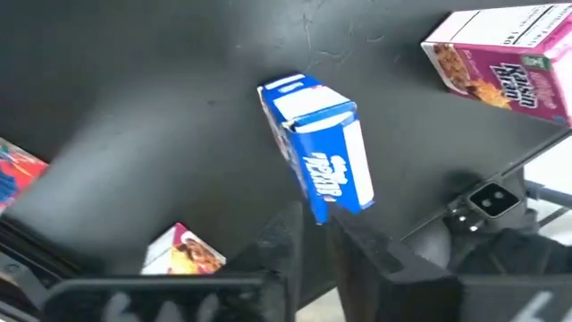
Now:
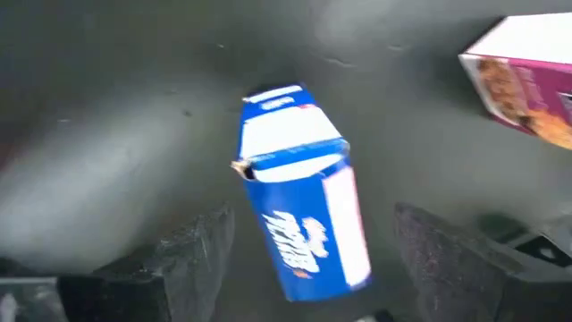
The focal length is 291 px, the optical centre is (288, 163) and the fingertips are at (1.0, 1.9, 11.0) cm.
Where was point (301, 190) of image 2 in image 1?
[329, 136]
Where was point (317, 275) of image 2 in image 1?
[340, 198]
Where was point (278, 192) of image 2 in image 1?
[314, 139]
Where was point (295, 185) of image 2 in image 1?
[325, 132]
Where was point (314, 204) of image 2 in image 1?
[337, 145]
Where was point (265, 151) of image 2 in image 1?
[302, 114]
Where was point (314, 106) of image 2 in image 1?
[322, 86]
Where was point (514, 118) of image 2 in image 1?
[463, 88]
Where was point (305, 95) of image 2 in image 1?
[311, 79]
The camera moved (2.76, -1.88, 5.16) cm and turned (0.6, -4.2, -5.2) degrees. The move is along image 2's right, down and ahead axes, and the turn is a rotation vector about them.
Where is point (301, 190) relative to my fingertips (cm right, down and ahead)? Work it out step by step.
In image 1: (329, 136)
Lens distortion: small
Corrected for the turn = (329, 136) rotated by (-0.6, 4.2, 5.2) degrees = (353, 144)
Shift in x = 353 - 301 = 52 px
Pixels from centre = 353 - 288 = 65 px
Depth = (focal length * move right - pixels from centre * move ahead) / shift = (291 * 2.76 - 65 * 5.16) / 52 = (803.16 - 335.4) / 52 = 467.76 / 52 = 9.0 cm
Right of the camera = (x - centre x) * depth / focal length = (301 - 288) * 9.0 / 291 = 0.4 cm
Down from the camera = (y - centre y) * depth / focal length = (190 - 163) * 9.0 / 291 = 0.8 cm
From the fingertips = (right, down, depth) - fingertips = (0.4, 0.8, 9.0) - (1.0, 1.9, 11.0) = (-0.6, -1.1, -2.0) cm
Would closing now pinch that exact spot? maybe
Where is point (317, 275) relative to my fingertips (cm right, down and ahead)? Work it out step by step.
In image 1: (340, 198)
Lens distortion: small
Corrected for the turn = (340, 198) rotated by (-0.6, 4.2, 5.2) degrees = (359, 207)
Shift in y = 207 - 275 = -68 px
Pixels from centre = 207 - 163 = 44 px
Depth = (focal length * move down - pixels from centre * move ahead) / shift = (291 * (-1.88) - 44 * 5.16) / (-68) = (-547.08 - 227.04) / (-68) = -774.12 / (-68) = 11.4 cm
Right of the camera = (x - centre x) * depth / focal length = (317 - 288) * 11.4 / 291 = 1.1 cm
Down from the camera = (y - centre y) * depth / focal length = (275 - 163) * 11.4 / 291 = 4.4 cm
From the fingertips = (right, down, depth) - fingertips = (1.1, 4.4, 11.4) - (1.0, 1.9, 11.0) = (0.1, 2.5, 0.4) cm
Would closing now pinch that exact spot? no
